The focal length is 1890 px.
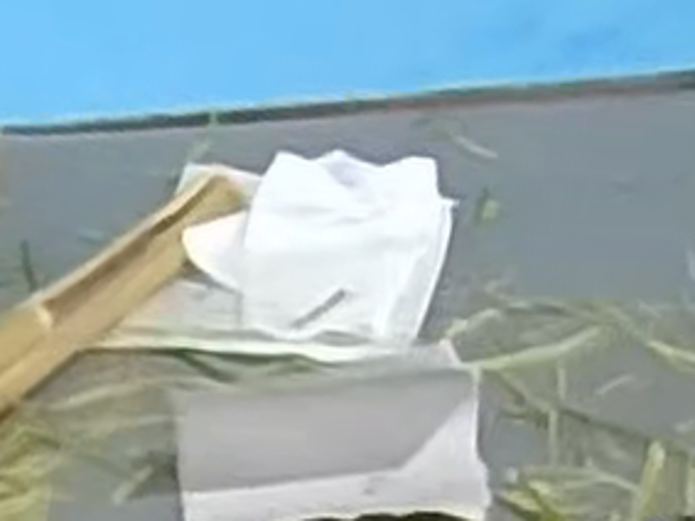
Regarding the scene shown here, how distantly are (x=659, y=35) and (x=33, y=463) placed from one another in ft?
3.291

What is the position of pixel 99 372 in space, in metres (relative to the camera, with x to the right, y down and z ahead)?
(-0.094, 0.042, 0.711)

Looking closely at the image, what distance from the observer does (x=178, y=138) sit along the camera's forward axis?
93.8cm

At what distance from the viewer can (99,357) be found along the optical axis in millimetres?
720

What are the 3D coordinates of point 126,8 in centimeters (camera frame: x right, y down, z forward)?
(-17.4, -19.8, 148.9)

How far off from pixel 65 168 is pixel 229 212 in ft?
0.402

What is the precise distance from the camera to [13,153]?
35.51 inches

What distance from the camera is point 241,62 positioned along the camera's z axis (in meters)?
1.511

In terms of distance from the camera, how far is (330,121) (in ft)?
3.071

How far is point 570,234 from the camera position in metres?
0.883

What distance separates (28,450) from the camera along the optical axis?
0.664 m

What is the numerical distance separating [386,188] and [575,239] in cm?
10.6

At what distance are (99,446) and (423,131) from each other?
12.37 inches

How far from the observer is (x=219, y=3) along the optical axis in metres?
1.495

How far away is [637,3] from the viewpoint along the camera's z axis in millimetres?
1541

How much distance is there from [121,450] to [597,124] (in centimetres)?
34.4

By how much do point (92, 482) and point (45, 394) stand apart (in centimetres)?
5.6

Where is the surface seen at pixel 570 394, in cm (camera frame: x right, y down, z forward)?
(8.2, 4.9, 69.6)
